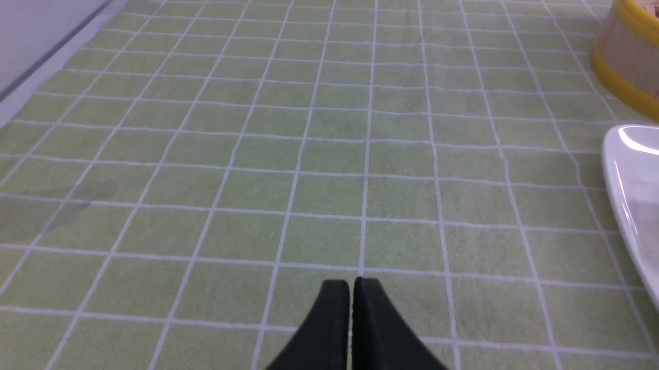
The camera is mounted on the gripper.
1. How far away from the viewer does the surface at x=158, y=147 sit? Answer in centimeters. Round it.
35 centimeters
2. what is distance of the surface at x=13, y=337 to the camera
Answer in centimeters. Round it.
24 centimeters
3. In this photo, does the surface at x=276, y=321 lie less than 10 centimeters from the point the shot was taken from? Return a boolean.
False
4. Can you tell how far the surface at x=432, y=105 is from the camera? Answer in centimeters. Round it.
39 centimeters
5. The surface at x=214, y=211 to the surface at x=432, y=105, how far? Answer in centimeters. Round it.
20 centimeters
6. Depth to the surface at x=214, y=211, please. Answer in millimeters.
300 millimeters
